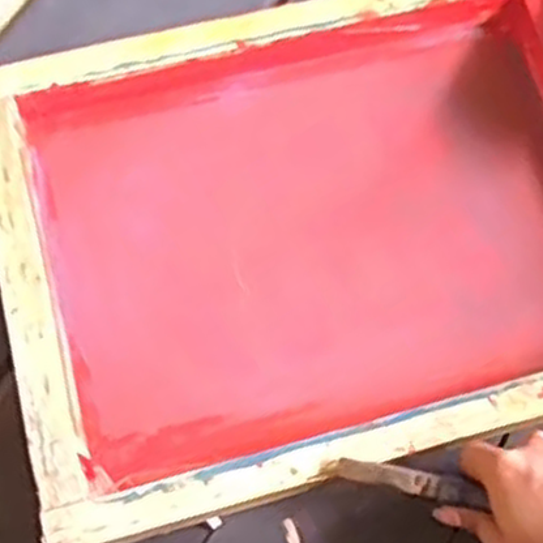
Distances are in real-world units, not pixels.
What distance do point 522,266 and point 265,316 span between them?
18.7cm

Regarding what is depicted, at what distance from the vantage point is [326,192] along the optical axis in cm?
69.9

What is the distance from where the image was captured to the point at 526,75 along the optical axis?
72.1 cm

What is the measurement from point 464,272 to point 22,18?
402 millimetres

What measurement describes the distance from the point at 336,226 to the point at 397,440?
17.5cm

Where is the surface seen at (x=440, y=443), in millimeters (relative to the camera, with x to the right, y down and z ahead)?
(109, 110, 593)

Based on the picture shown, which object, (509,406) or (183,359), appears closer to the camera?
(509,406)

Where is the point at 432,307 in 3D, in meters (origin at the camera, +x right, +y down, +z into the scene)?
(0.114, 0.026, 0.658)

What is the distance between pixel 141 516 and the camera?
1.909 ft

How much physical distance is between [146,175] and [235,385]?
0.177 m

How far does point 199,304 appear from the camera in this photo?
26.71 inches

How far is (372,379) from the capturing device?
64.4 cm

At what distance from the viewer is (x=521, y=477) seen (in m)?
0.531

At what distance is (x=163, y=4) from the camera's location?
0.760m

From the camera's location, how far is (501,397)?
604mm

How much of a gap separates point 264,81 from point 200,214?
4.60 inches

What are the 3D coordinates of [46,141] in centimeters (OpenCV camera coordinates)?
(-16.5, -9.5, 71.2)

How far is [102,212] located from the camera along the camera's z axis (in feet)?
2.303

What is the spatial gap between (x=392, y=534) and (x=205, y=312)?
0.203 m
